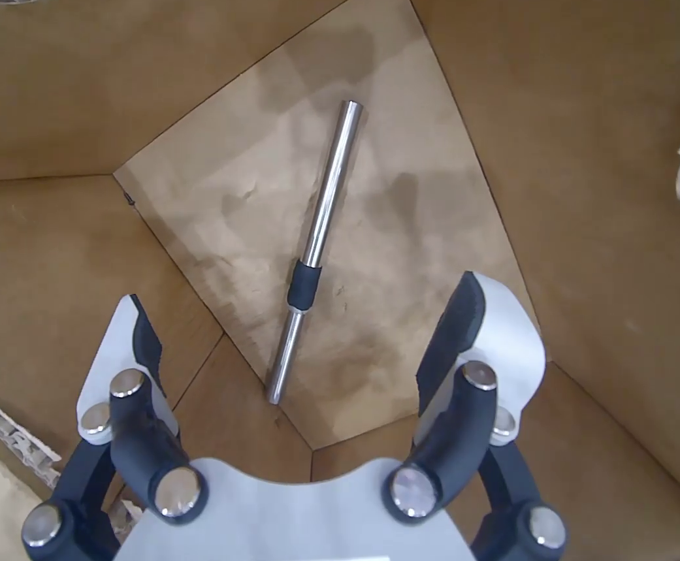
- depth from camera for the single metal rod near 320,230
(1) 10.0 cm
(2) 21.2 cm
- 2
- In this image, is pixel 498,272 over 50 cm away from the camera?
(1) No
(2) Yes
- 1
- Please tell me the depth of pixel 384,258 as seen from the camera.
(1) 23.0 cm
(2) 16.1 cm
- 1
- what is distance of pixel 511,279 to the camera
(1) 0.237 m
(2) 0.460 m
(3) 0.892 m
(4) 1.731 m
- 1
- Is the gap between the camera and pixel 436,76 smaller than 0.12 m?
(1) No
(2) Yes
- 1
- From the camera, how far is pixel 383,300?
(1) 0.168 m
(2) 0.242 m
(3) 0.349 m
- 2
